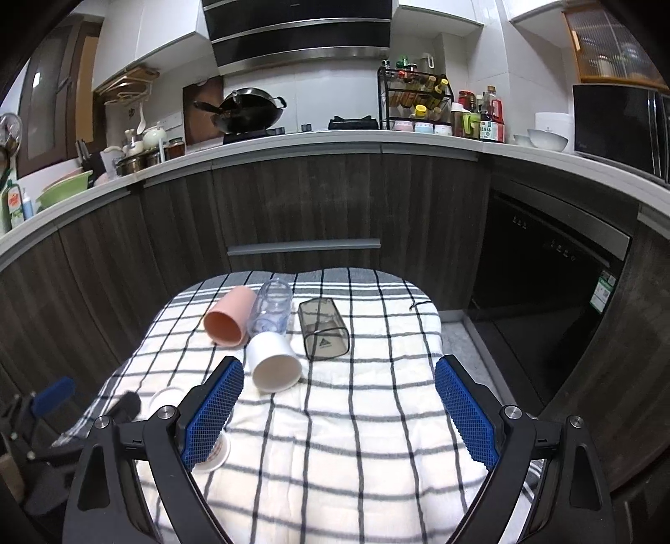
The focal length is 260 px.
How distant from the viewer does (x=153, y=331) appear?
1.424 feet

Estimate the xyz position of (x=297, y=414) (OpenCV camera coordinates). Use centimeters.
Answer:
(-5.2, 16.0, 29.6)

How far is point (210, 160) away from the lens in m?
0.750

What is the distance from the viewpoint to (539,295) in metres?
0.559

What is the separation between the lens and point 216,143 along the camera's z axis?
117.6 centimetres

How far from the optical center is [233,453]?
24.0 centimetres

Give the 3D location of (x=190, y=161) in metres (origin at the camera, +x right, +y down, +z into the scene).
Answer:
(-0.526, -0.450, 0.726)

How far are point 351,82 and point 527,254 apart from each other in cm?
117.8

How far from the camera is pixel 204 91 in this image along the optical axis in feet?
3.264

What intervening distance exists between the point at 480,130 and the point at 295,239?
859mm

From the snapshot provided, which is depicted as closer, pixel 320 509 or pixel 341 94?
pixel 320 509

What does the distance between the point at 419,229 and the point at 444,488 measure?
84.5 cm

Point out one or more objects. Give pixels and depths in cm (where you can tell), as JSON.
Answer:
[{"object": "smoky square cup", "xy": [323, 329], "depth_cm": 39.9}, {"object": "white cup", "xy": [274, 362], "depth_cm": 30.7}, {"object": "paper cup", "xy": [215, 450]}, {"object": "pink cup", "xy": [228, 316]}, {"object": "clear cup", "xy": [272, 309]}, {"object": "checked cloth", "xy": [356, 418], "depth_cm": 28.9}]

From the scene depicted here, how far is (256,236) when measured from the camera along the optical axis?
91.5 cm

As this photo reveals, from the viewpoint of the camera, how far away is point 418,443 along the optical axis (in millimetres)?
250

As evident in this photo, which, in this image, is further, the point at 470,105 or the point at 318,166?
the point at 470,105

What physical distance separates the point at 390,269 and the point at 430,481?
839 millimetres

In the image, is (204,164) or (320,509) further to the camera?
(204,164)
